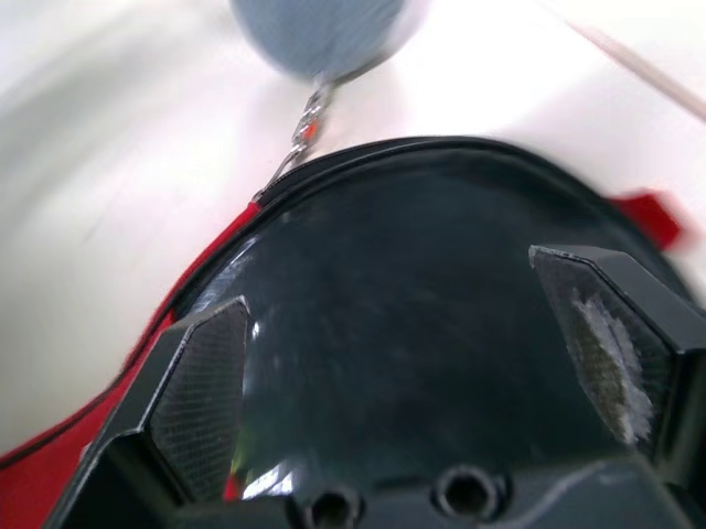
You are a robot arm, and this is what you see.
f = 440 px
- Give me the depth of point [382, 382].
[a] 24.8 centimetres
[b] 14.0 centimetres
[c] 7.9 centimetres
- b
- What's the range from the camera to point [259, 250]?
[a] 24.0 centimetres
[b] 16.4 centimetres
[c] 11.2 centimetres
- b
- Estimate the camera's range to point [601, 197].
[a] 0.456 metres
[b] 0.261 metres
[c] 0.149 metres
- c
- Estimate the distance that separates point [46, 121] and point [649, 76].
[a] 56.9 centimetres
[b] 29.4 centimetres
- b
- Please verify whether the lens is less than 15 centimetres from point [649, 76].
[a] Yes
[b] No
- b
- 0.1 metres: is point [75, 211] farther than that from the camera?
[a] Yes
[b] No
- a
